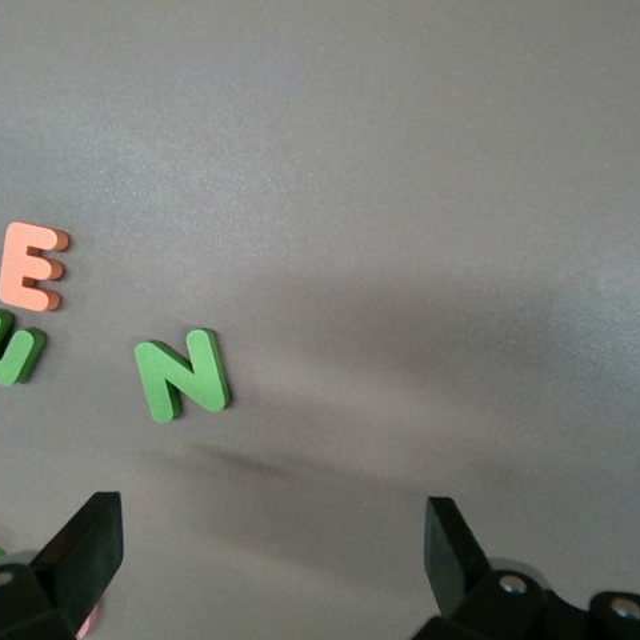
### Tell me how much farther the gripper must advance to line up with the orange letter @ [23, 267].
3.3cm

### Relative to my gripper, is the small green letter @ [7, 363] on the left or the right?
left

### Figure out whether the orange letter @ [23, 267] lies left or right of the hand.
left

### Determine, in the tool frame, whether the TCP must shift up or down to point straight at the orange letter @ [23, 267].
up

